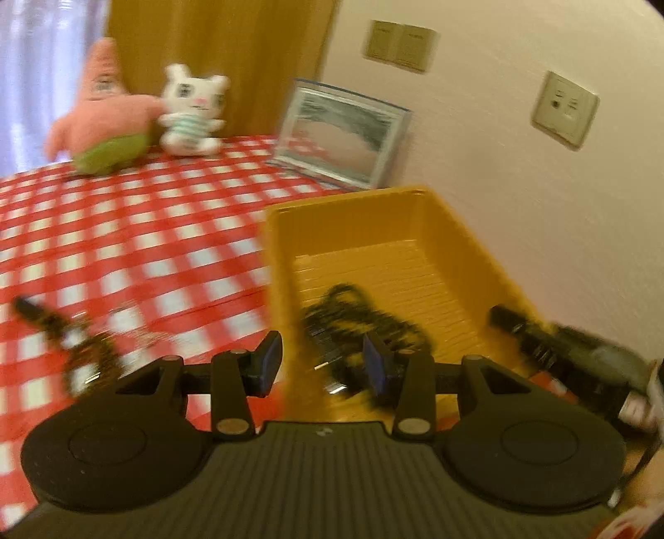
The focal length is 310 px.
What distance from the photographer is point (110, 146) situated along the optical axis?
15.09 inches

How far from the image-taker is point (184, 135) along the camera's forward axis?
0.472m

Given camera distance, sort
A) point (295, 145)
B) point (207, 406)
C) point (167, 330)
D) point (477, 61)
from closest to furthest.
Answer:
point (207, 406)
point (167, 330)
point (477, 61)
point (295, 145)

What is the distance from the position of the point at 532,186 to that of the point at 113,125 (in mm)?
636

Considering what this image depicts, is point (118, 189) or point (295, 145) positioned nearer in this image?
point (118, 189)

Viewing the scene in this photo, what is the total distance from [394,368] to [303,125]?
1.642ft

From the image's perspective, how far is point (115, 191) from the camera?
388 millimetres

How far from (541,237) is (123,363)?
1.692 feet

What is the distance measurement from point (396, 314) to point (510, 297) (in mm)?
114

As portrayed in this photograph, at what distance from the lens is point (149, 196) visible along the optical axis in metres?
0.398

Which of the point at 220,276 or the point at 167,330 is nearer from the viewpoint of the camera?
the point at 167,330

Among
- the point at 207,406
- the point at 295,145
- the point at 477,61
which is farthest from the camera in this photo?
the point at 295,145

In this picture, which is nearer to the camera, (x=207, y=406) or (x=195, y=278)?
(x=207, y=406)

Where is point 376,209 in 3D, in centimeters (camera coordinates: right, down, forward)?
(6.1, -6.2, 35.9)

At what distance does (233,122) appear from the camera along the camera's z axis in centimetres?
61.9

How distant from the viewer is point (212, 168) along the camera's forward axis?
50.1 centimetres

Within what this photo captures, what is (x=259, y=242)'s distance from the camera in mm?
376

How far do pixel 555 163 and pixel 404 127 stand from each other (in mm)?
250

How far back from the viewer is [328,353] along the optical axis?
0.242m

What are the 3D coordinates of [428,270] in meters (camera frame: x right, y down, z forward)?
(0.119, 0.009, 0.344)

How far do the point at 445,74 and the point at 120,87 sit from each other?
559mm

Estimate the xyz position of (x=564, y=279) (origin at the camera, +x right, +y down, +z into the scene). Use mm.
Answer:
(339, 24, 343)

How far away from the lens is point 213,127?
1.701 feet
